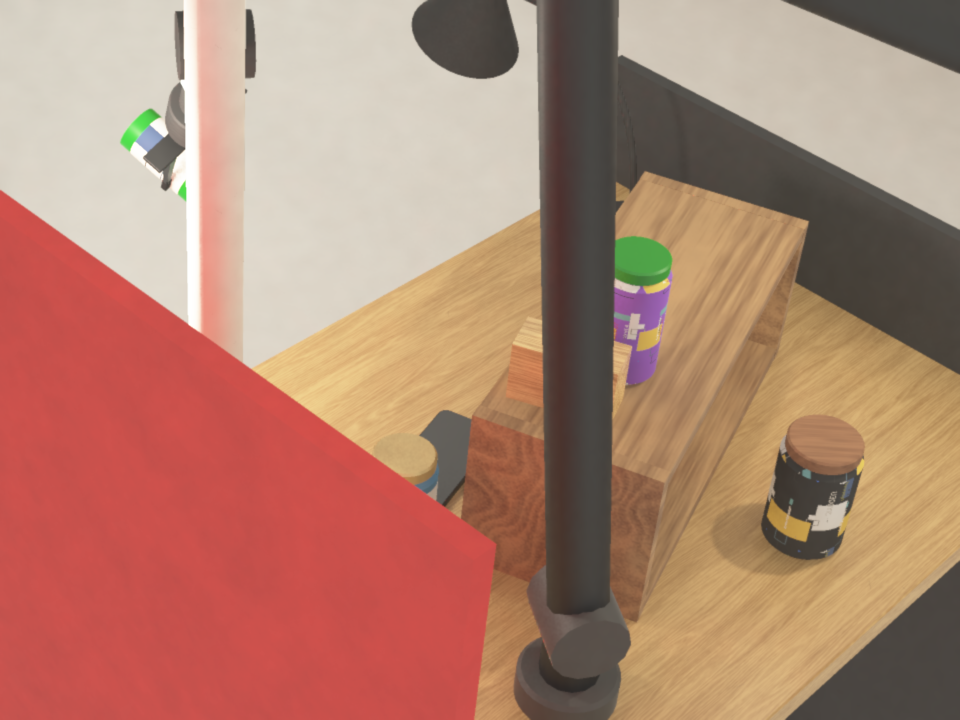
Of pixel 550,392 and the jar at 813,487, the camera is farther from the jar at 813,487.
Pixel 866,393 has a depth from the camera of 2.12 metres.
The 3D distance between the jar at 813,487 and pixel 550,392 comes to 0.46 metres.
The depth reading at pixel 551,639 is 1.63 metres.
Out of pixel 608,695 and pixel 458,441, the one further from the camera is pixel 458,441.
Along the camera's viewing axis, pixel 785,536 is 1.88 metres out.
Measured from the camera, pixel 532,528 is 1.80 metres away.
